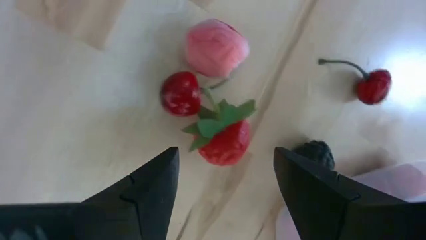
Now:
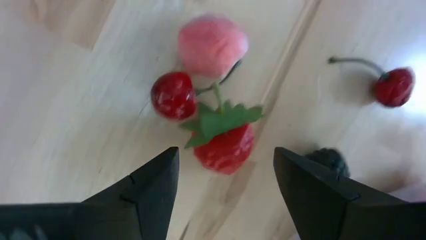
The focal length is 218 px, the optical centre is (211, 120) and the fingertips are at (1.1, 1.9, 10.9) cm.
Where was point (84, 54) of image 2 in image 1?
[94, 54]
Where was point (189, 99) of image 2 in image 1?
[194, 96]
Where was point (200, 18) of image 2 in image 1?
[206, 24]
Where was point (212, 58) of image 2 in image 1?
[217, 61]
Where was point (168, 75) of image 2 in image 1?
[176, 75]
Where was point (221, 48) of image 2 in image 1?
[225, 53]
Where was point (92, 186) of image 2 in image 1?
[101, 179]
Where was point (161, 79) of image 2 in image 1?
[169, 79]
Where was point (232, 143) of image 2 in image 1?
[234, 137]
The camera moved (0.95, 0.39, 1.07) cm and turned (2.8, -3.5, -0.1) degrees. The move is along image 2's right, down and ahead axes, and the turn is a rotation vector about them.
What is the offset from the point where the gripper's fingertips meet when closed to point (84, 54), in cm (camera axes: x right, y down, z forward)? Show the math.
Same point in image 1: (94, 54)
Lens distortion: small
Corrected for the turn = (94, 54) rotated by (-2.8, 3.5, 0.1) degrees = (112, 67)
Parallax in x = 112 - 84 = 28 px
Pixels from centre = 112 - 211 = -99 px
Depth = (focal length * move right - pixels from centre * move ahead) / parallax = (218 * 0.95 - (-99) * 1.07) / 28 = (207.1 - (-105.93)) / 28 = 313.03 / 28 = 11.2 cm
Right of the camera = (x - centre x) * depth / focal length = (84 - 211) * 11.2 / 218 = -6.5 cm
Down from the camera = (y - centre y) * depth / focal length = (54 - 120) * 11.2 / 218 = -3.4 cm
Offset = (right, down, depth) - fingertips = (-6.5, -3.4, 11.2) - (1.1, 1.9, 10.9) = (-7.6, -5.3, 0.3) cm
Between the fingers? no
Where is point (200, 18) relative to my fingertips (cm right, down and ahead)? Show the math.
Same point in image 1: (206, 24)
Lens distortion: small
Corrected for the turn = (206, 24) rotated by (-2.8, 3.5, 0.1) degrees = (219, 36)
Parallax in x = 219 - 200 = 19 px
Pixels from centre = 219 - 211 = 8 px
Depth = (focal length * move right - pixels from centre * move ahead) / parallax = (218 * 0.95 - 8 * 1.07) / 19 = (207.1 - 8.56) / 19 = 198.54 / 19 = 10.4 cm
Right of the camera = (x - centre x) * depth / focal length = (200 - 211) * 10.4 / 218 = -0.5 cm
Down from the camera = (y - centre y) * depth / focal length = (18 - 120) * 10.4 / 218 = -4.9 cm
Offset = (right, down, depth) - fingertips = (-0.5, -4.9, 10.4) - (1.1, 1.9, 10.9) = (-1.6, -6.8, -0.5) cm
Between the fingers? no
